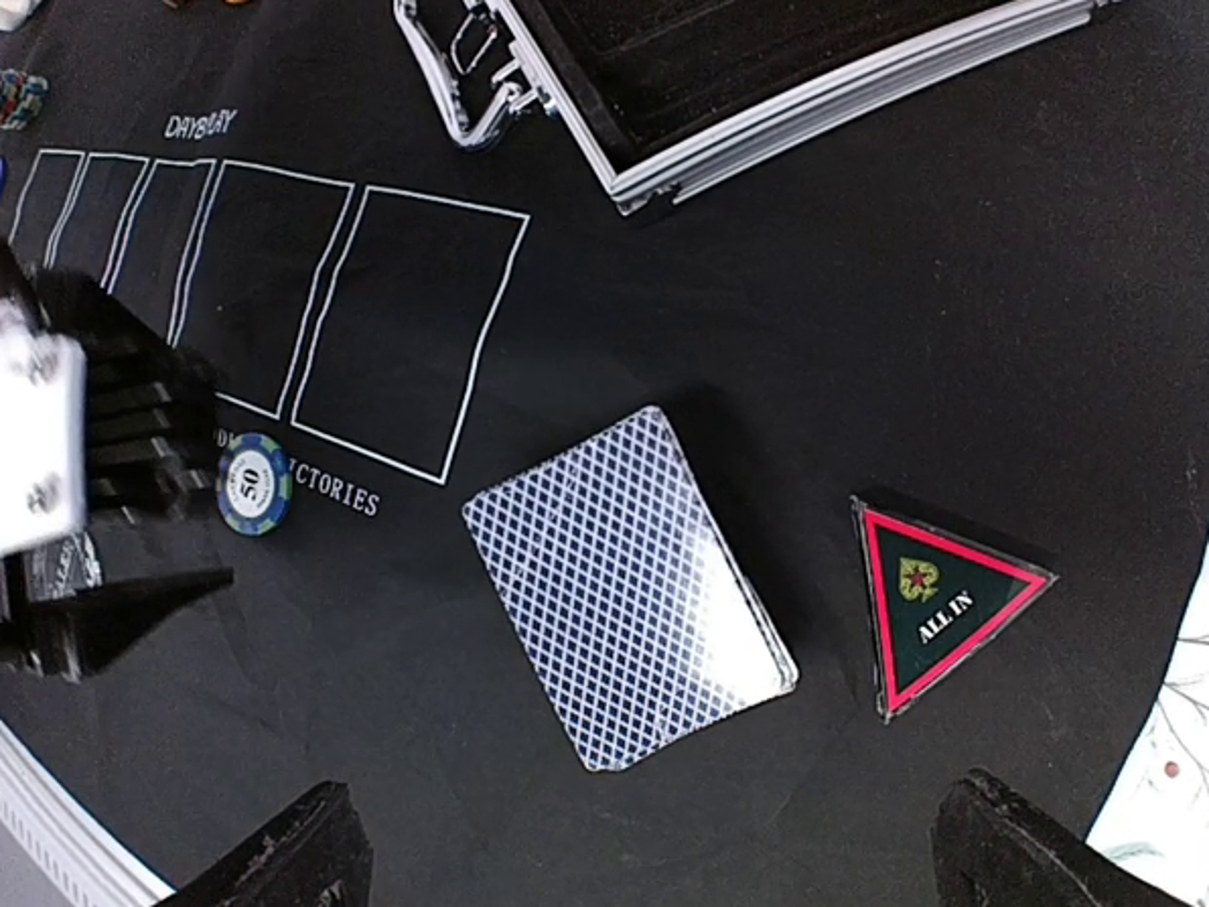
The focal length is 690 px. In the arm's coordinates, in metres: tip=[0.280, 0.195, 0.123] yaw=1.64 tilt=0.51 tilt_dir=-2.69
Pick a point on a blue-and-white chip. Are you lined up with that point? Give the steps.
Blue-and-white chip: at (254, 485)
Going straight down, the gripper lands at: (717, 675)
Offset right in the picture ≈ -0.176 m
Offset up in the picture ≈ 0.054 m
Picture right, in the arm's axes = (cos(yaw), sin(yaw)) = (cos(1.64), sin(1.64)) = (-0.069, 0.998)
Picture up, in the arm's axes = (-sin(yaw), cos(yaw)) = (-0.998, -0.069)
Move = offset right × picture right + offset up × picture up = -0.176 × (-0.069, 0.998) + 0.054 × (-0.998, -0.069) = (-0.042, -0.179) m
Target = tip + move = (0.280, 0.195) + (-0.042, -0.179) = (0.238, 0.016) m
Length of the move = √((-0.042)² + (-0.179)²) = 0.184 m
Lined up (within 0.02 m)? 0.184 ≥ 0.02, so no
